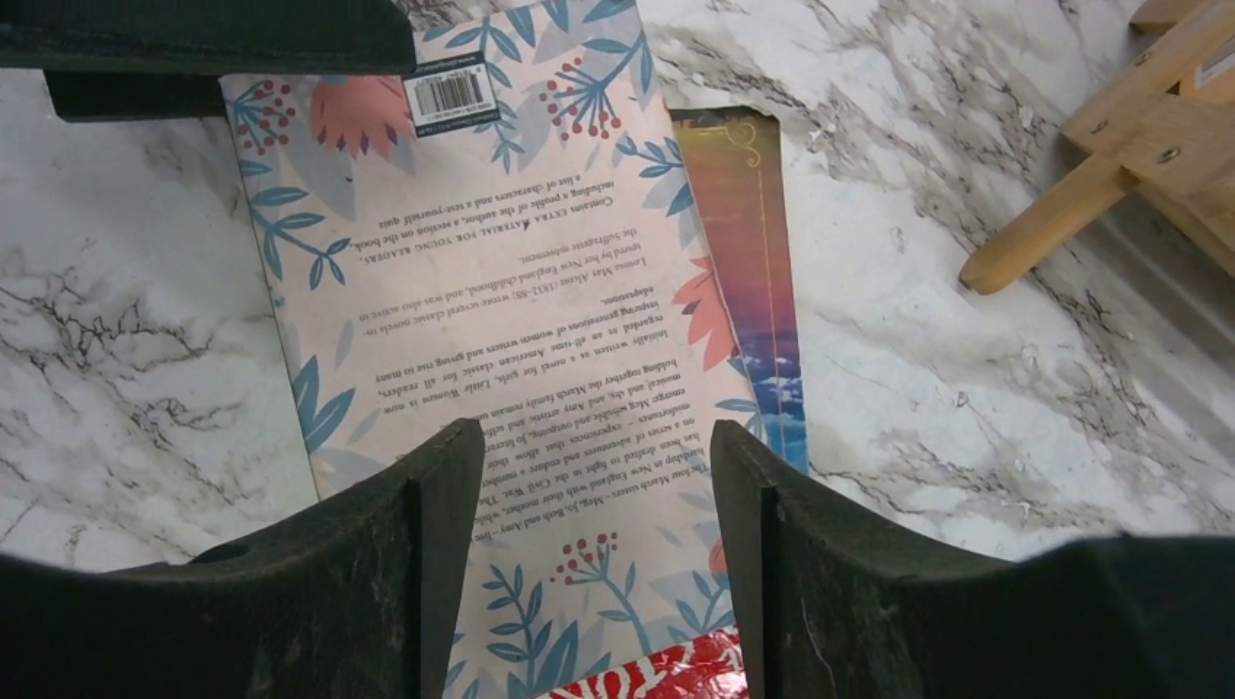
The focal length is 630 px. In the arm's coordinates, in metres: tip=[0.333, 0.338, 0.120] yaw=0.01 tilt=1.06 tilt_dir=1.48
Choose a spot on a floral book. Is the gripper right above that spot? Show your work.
Floral book: at (478, 226)
Where the gripper would land: (574, 437)
Error right in the image ≈ -0.029 m
Error up in the image ≈ 0.062 m
Image right, in the arm's axes = (cos(yaw), sin(yaw)) = (cos(0.01), sin(0.01)) = (1.000, 0.010)
Image up, in the arm's axes = (-sin(yaw), cos(yaw)) = (-0.010, 1.000)
Move = error right × image right + error up × image up = -0.029 × (1.000, 0.010) + 0.062 × (-0.010, 1.000) = (-0.030, 0.062) m
Goal = tip + move = (0.333, 0.338) + (-0.030, 0.062) = (0.303, 0.400) m
Length of the move = √((-0.030)² + 0.062²) = 0.069 m
Lined up (within 0.02 m)? 0.069 ≥ 0.02, so no
